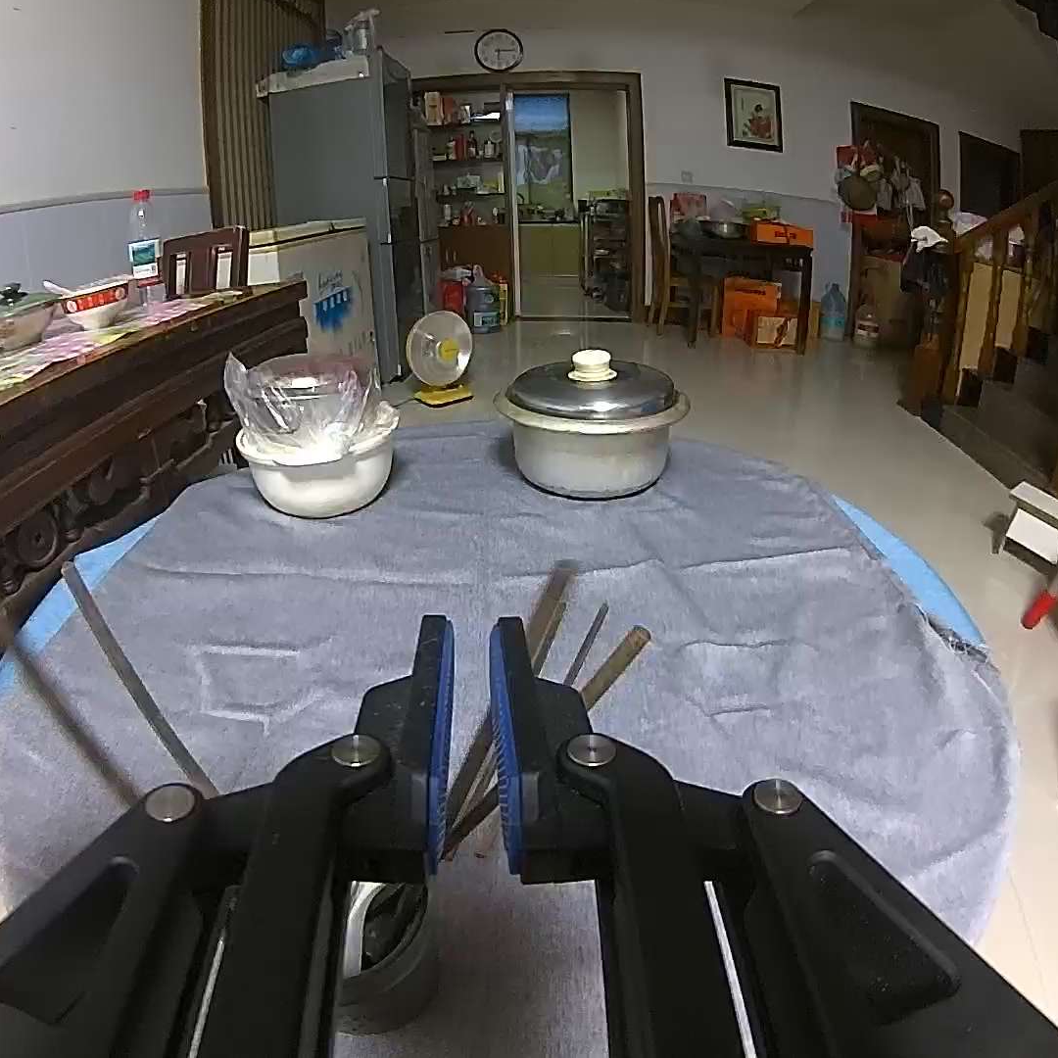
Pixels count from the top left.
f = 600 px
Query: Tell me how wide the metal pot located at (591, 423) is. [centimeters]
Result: 19.8 cm.
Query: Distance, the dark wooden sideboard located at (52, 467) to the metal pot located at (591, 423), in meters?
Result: 0.551 m.
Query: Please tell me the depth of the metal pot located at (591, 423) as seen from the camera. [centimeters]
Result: 59.3 cm.
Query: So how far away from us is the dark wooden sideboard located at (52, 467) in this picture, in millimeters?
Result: 506 mm.
